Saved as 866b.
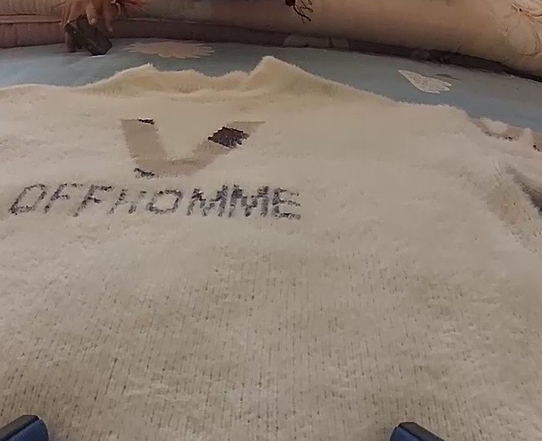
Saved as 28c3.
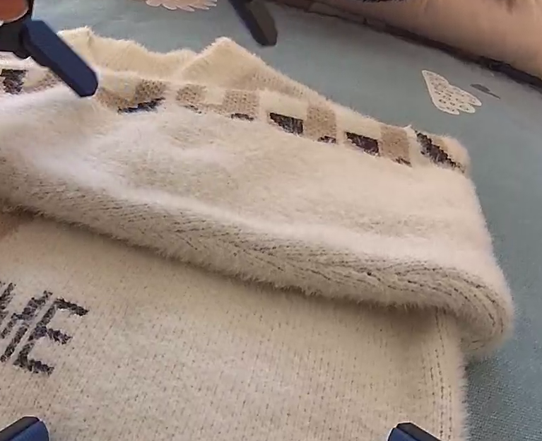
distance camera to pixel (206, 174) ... 24.5 cm
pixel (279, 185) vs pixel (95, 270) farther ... pixel (279, 185)
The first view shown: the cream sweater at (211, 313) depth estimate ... 18.8 cm
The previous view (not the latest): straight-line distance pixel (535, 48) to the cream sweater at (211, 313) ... 97.0 cm
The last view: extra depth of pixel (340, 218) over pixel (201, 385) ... 7.6 cm
